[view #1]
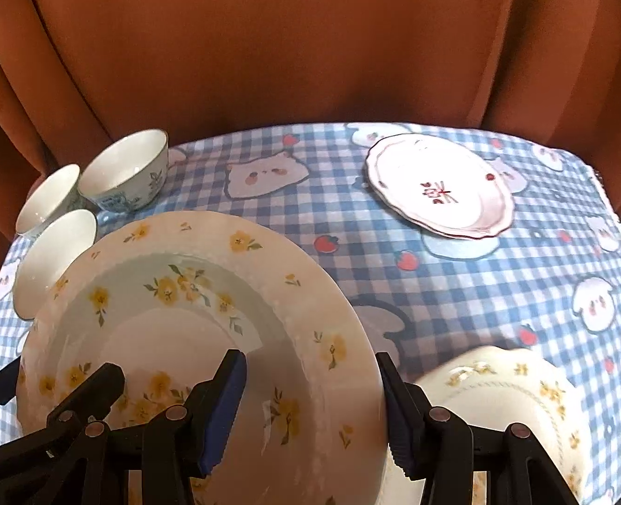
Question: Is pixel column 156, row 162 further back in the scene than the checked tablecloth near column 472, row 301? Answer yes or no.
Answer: yes

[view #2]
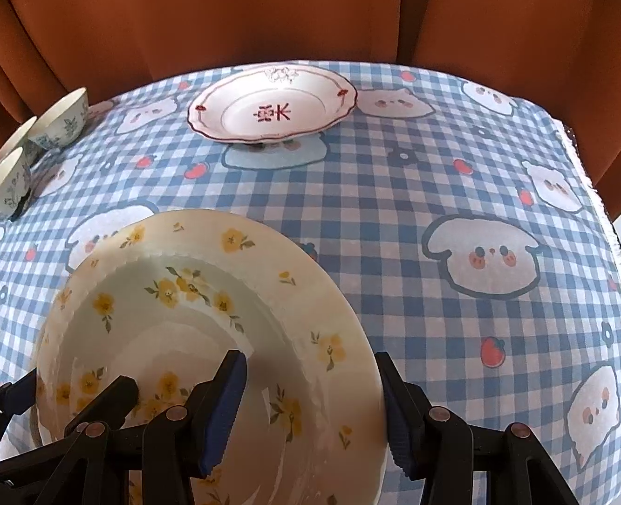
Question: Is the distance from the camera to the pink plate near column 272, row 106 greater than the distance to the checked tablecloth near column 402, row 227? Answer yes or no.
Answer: yes

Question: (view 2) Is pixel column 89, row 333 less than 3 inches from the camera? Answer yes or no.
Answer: no

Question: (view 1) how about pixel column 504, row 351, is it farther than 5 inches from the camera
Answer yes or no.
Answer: yes

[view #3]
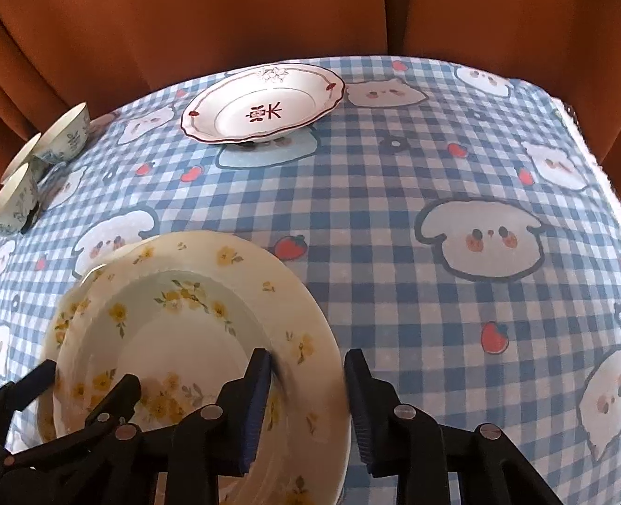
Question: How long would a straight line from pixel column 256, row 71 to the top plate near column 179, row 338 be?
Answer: 13.3 inches

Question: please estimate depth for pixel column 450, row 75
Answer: 12.9 inches

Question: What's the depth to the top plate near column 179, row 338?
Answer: 5.3 inches

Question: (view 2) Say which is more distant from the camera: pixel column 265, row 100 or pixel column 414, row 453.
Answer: pixel column 265, row 100

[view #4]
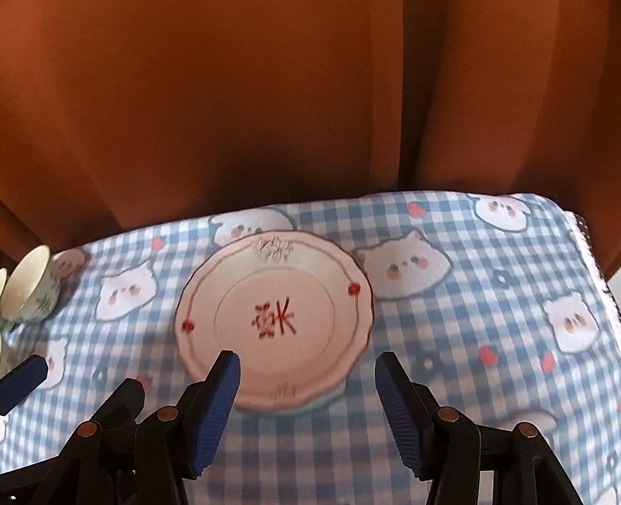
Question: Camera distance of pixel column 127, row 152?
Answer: 11.0 inches

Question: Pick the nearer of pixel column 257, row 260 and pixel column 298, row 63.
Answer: pixel column 298, row 63

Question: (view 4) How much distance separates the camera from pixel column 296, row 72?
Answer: 9.3 inches

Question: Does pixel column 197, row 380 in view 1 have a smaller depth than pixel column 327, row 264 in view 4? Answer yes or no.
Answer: yes

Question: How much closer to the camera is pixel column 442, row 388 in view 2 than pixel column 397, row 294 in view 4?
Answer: 4.8 inches

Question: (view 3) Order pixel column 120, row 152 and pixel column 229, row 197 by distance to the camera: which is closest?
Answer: pixel column 229, row 197

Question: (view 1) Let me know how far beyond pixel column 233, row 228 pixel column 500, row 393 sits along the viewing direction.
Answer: 1.4 inches

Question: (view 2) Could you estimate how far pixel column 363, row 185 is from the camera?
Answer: 9.5 inches

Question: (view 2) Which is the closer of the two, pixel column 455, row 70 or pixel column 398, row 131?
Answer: pixel column 398, row 131

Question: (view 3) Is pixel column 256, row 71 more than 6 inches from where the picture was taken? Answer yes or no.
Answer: yes

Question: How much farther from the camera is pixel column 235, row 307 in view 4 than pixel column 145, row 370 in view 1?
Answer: 5.7 inches

